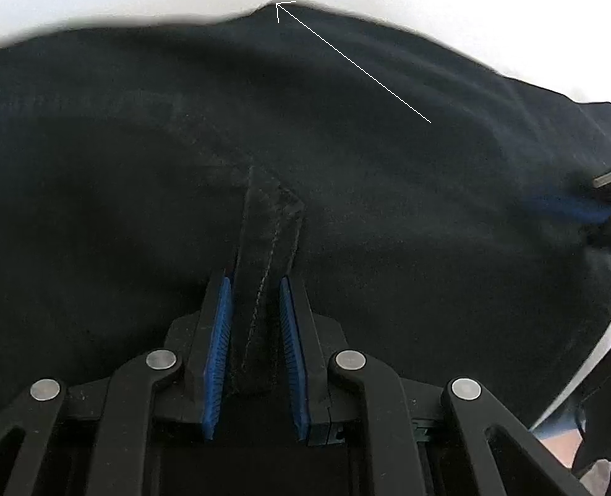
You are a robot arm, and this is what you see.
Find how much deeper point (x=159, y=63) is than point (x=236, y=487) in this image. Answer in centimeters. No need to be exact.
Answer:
4
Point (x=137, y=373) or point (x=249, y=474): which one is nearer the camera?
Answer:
point (x=137, y=373)
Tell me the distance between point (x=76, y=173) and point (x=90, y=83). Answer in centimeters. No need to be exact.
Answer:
5
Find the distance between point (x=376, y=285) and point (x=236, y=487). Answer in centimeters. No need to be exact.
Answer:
9
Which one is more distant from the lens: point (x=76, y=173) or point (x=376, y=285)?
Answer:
point (x=376, y=285)
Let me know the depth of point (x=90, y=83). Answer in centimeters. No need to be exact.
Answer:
13
